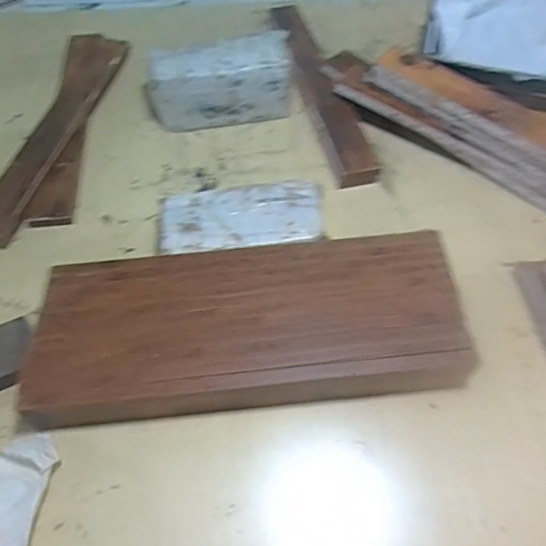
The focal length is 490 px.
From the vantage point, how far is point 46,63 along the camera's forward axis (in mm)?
817

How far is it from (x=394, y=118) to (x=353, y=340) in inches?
15.59

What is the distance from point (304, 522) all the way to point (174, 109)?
0.603 meters

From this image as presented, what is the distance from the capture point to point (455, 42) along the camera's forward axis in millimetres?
784

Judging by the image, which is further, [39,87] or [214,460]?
[39,87]

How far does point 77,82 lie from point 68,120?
3.20 inches

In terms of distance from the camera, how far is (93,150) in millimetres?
760

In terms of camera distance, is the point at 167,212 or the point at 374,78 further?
the point at 374,78

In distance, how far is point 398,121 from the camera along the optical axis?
0.753m

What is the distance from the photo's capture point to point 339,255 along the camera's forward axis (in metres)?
0.587

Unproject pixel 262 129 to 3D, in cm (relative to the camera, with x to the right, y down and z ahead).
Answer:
(-1.6, -23.4, 80.1)

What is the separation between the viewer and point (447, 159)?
758 mm

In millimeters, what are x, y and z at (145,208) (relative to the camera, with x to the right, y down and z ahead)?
(-182, -93, 704)

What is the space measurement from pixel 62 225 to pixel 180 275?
0.760ft

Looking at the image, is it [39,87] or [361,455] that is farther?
[39,87]

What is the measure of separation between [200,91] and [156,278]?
336mm

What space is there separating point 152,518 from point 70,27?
0.933 m

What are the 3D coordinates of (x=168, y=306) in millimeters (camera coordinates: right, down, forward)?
(-114, 37, 539)

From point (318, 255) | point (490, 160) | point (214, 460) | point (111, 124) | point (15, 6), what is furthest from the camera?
point (15, 6)

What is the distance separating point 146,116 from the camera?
806 millimetres

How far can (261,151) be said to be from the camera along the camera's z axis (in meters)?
0.771

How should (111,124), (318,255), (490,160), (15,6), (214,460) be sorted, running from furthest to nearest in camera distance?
(15,6) > (111,124) > (490,160) > (318,255) > (214,460)

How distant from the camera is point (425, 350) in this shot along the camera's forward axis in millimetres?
516
